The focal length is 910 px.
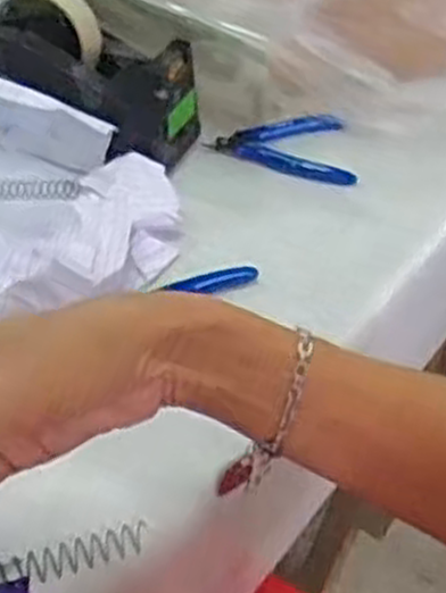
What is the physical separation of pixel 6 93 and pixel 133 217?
5.57 inches

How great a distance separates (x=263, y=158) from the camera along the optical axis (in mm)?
687

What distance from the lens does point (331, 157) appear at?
687mm

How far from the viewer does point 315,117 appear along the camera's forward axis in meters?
0.711

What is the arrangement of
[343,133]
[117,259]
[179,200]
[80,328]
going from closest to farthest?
[80,328]
[117,259]
[179,200]
[343,133]

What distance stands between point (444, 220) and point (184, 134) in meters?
0.203

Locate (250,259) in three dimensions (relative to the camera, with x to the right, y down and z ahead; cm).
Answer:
(1.9, -2.5, 60.6)

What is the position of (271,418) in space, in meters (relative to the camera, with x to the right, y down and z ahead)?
(0.020, 0.050, 0.390)

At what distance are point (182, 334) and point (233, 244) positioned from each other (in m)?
0.252

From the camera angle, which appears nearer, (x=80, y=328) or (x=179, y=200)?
(x=80, y=328)

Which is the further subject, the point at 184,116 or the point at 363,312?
the point at 184,116

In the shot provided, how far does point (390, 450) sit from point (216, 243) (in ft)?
0.850

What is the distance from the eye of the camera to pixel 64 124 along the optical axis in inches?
25.40

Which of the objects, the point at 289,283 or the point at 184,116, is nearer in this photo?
the point at 289,283

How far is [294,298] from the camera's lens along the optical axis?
0.595 metres

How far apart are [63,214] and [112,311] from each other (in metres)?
0.236

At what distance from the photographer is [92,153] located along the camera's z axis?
0.655 meters

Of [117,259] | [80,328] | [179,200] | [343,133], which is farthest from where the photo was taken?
[343,133]

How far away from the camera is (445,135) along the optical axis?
69.2 centimetres

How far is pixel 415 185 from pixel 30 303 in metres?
0.308

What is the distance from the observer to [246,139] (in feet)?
2.292

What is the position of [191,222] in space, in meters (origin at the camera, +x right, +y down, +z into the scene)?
(-0.022, -0.052, 0.626)

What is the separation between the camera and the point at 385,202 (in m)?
0.659
